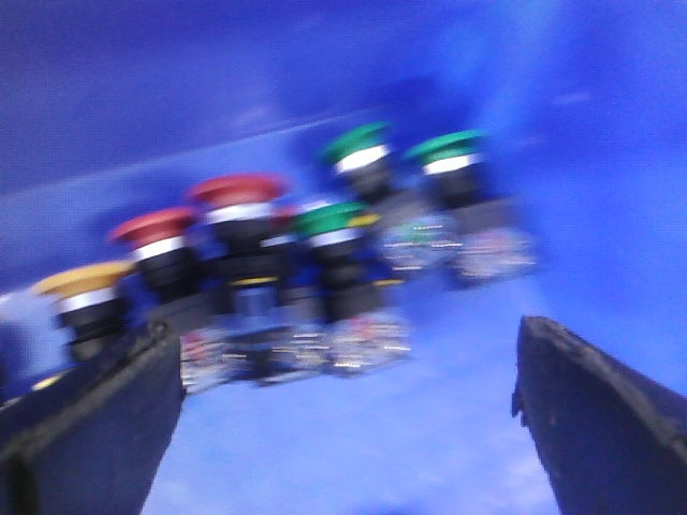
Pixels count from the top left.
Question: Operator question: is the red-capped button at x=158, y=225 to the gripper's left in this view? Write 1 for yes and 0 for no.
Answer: 1

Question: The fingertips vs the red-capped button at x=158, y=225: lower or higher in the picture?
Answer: lower

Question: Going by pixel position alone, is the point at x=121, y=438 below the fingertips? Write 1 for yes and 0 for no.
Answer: 1

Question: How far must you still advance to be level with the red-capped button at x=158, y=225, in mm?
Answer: 95

